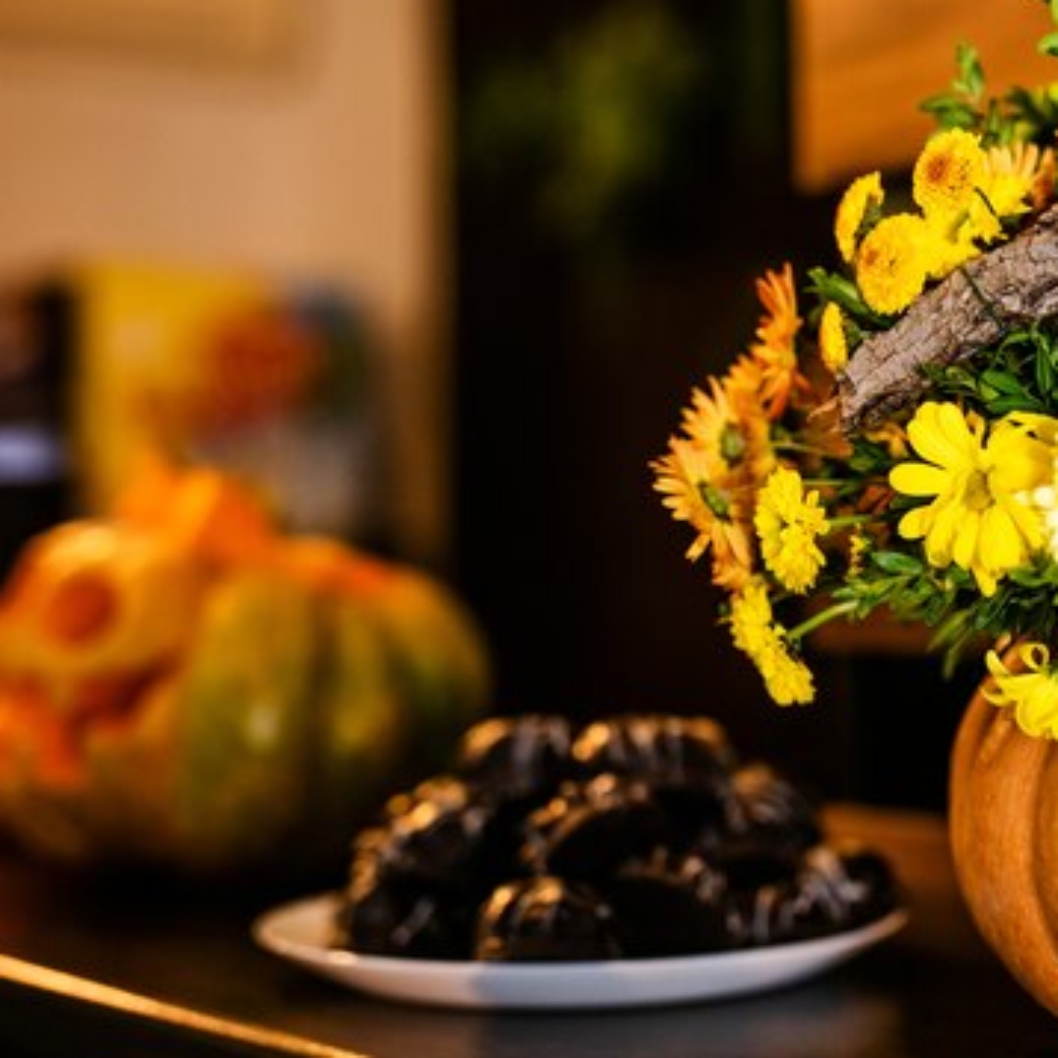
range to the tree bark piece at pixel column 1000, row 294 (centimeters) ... 107
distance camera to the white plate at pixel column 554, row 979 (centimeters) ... 123
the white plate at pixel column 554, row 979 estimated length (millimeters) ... 249
